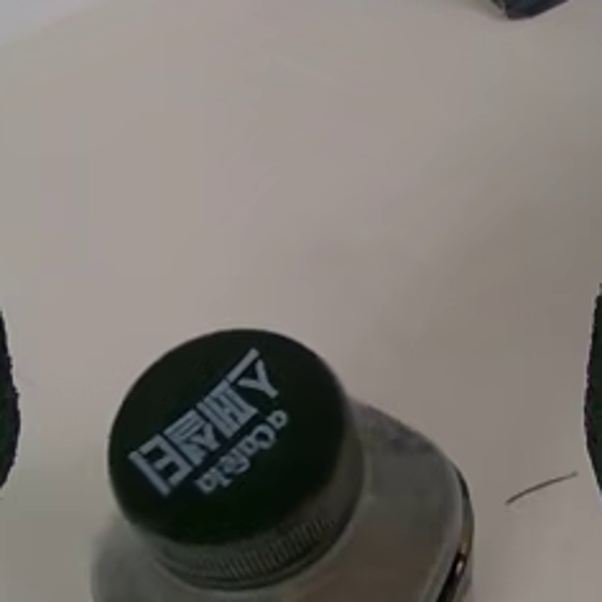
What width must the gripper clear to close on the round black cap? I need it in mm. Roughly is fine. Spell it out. thirty-seven millimetres
